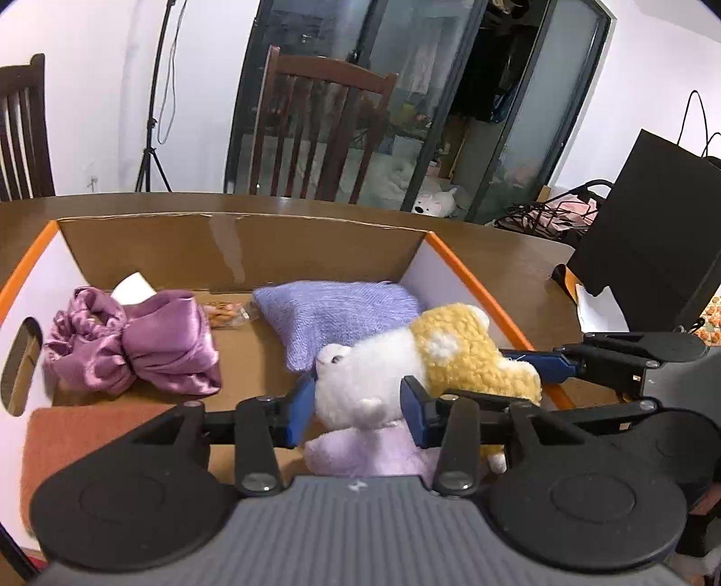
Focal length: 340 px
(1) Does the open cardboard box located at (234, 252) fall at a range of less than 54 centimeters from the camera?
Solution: Yes
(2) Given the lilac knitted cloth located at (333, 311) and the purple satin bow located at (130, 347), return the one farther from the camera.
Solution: lilac knitted cloth
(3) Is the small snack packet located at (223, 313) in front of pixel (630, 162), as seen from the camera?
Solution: Yes
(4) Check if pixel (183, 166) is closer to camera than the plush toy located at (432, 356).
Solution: No
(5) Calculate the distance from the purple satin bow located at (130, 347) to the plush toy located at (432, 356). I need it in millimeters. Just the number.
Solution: 171
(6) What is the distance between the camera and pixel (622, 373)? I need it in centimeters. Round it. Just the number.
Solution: 13
